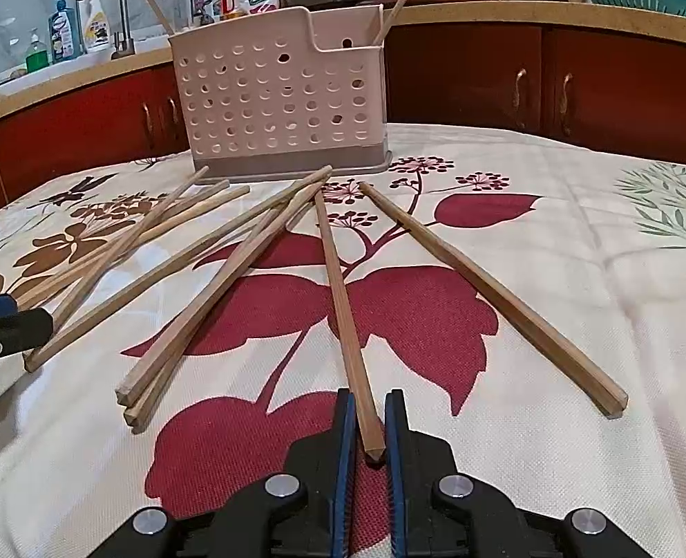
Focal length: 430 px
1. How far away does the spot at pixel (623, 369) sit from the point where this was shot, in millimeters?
Approximately 128 mm.
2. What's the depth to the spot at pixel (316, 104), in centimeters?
Looks like 32.5 cm.
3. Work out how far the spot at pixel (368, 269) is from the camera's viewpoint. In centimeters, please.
The camera is 20.9 cm from the spot at pixel (368, 269).
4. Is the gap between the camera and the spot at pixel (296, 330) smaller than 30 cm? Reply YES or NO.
YES
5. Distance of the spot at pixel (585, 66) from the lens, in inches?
That's 20.4 in.
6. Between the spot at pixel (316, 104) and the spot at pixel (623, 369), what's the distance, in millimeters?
~290 mm
